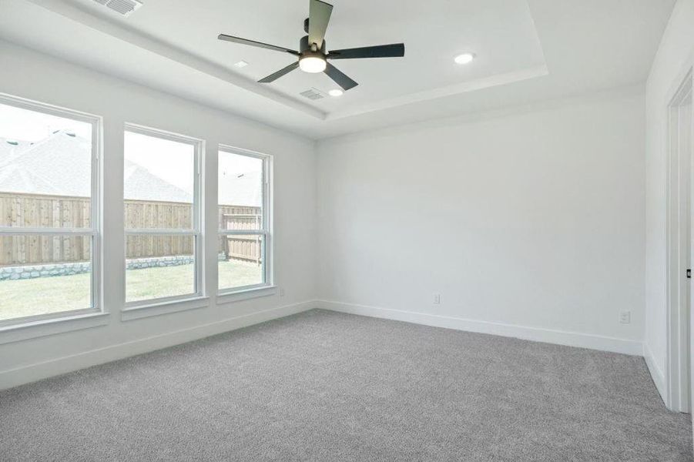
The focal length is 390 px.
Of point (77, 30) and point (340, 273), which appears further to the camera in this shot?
point (340, 273)

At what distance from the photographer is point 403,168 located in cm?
523

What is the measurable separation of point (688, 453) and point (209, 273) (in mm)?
4268

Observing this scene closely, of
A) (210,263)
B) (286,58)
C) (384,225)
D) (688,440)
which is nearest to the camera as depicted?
(688,440)

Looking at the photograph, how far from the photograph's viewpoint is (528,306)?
432cm

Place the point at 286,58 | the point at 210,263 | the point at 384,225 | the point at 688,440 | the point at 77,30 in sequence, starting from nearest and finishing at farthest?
1. the point at 688,440
2. the point at 77,30
3. the point at 286,58
4. the point at 210,263
5. the point at 384,225

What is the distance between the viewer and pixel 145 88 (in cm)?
384

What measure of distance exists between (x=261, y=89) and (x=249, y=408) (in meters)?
3.11

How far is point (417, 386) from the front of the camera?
302cm

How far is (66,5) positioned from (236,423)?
9.78 feet

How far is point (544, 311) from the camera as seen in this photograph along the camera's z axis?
4.22m

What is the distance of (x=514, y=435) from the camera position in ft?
7.54

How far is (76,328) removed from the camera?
3334 millimetres

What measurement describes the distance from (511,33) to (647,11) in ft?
2.77

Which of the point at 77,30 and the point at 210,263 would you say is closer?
the point at 77,30

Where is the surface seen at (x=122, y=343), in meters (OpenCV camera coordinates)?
(-2.13, 1.06, 3.66)

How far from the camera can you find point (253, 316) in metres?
4.98

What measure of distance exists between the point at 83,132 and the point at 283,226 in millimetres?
2641

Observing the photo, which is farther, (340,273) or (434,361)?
(340,273)

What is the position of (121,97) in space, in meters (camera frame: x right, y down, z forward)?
(-2.14, -1.27, 3.65)

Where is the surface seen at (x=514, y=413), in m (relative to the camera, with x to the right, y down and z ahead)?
(1.11, 1.22, 2.56)

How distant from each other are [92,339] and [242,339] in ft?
4.65

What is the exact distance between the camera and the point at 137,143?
3920 mm
